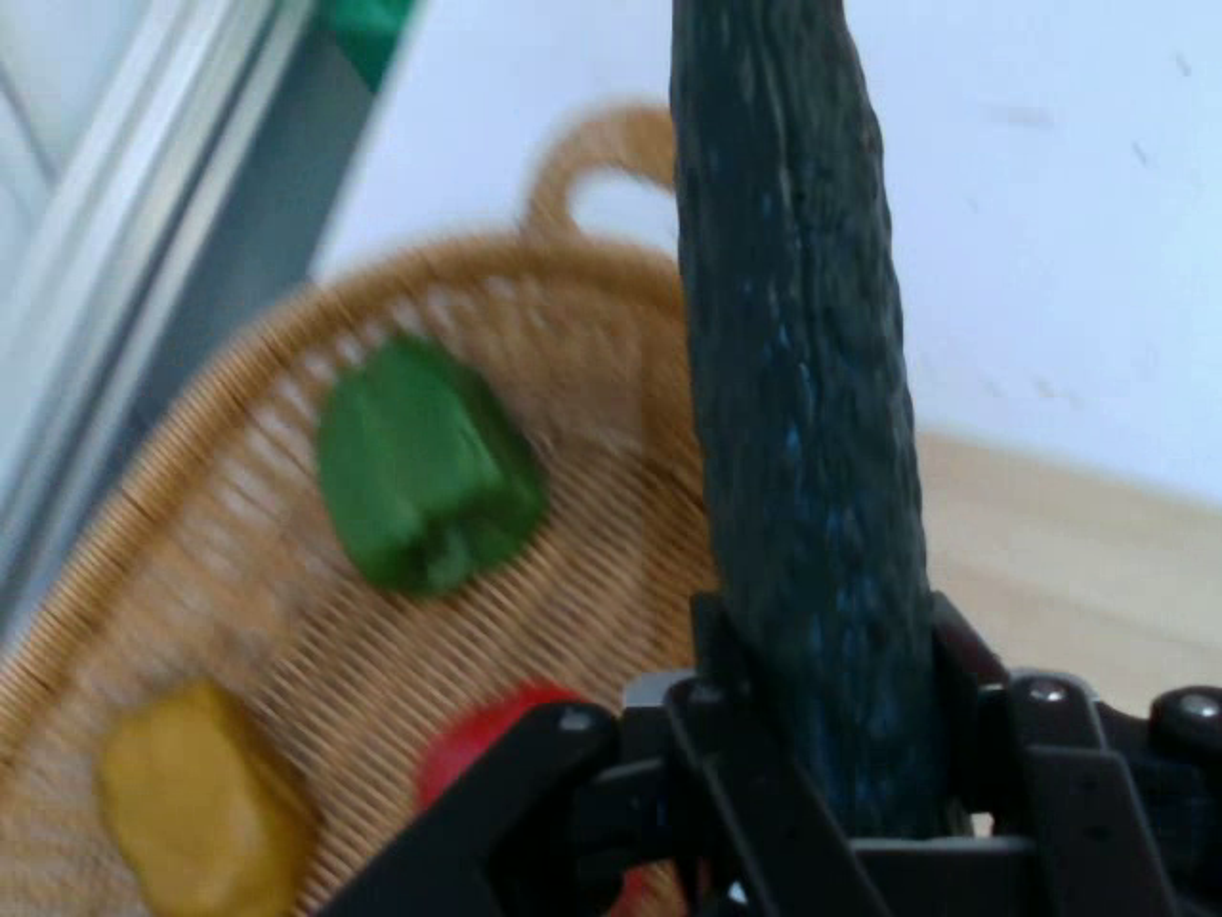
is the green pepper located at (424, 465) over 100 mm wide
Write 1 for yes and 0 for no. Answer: 0
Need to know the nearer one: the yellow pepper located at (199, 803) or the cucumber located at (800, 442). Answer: the cucumber
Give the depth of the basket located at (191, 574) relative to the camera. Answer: 430 mm
